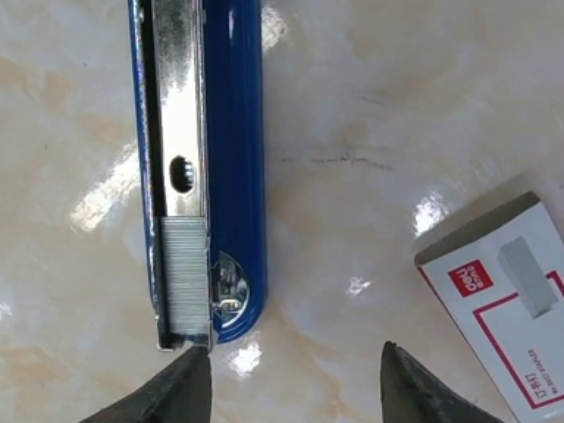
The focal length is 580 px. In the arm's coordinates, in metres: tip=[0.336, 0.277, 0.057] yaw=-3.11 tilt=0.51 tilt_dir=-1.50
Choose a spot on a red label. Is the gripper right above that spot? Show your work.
Red label: at (469, 276)
Spot straight below the gripper: (301, 297)
Offset right in the picture ≈ 0.049 m
Offset up in the picture ≈ 0.013 m
Picture right, in the arm's axes = (cos(yaw), sin(yaw)) = (cos(-3.11), sin(-3.11)) = (-1.000, -0.032)
Picture up, in the arm's axes = (-sin(yaw), cos(yaw)) = (0.032, -1.000)
Move = offset right × picture right + offset up × picture up = 0.049 × (-1.000, -0.032) + 0.013 × (0.032, -1.000) = (-0.049, -0.015) m
Target = tip + move = (0.336, 0.277) + (-0.049, -0.015) = (0.287, 0.262) m
Distance to move = √((-0.049)² + (-0.015)²) = 0.051 m
Lined up (within 0.02 m)? 0.051 ≥ 0.02, so no
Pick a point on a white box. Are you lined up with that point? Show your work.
White box: at (503, 275)
Spot straight below the gripper: (301, 297)
Offset right in the picture ≈ 0.059 m
Offset up in the picture ≈ 0.014 m
Picture right, in the arm's axes = (cos(yaw), sin(yaw)) = (cos(-3.11), sin(-3.11)) = (-1.000, -0.032)
Picture up, in the arm's axes = (-sin(yaw), cos(yaw)) = (0.032, -1.000)
Move = offset right × picture right + offset up × picture up = 0.059 × (-1.000, -0.032) + 0.014 × (0.032, -1.000) = (-0.059, -0.016) m
Target = tip + move = (0.336, 0.277) + (-0.059, -0.016) = (0.277, 0.261) m
Distance to move = √((-0.059)² + (-0.016)²) = 0.061 m
Lined up (within 0.02 m)? 0.061 ≥ 0.02, so no
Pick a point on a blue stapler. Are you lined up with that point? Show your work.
Blue stapler: at (196, 12)
Spot straight below the gripper: (301, 297)
Offset right in the picture ≈ -0.023 m
Offset up in the picture ≈ 0.083 m
Picture right, in the arm's axes = (cos(yaw), sin(yaw)) = (cos(-3.11), sin(-3.11)) = (-1.000, -0.032)
Picture up, in the arm's axes = (-sin(yaw), cos(yaw)) = (0.032, -1.000)
Move = offset right × picture right + offset up × picture up = -0.023 × (-1.000, -0.032) + 0.083 × (0.032, -1.000) = (0.026, -0.082) m
Target = tip + move = (0.336, 0.277) + (0.026, -0.082) = (0.362, 0.195) m
Distance to move = √(0.026² + (-0.082)²) = 0.086 m
Lined up (within 0.02 m)? 0.086 ≥ 0.02, so no
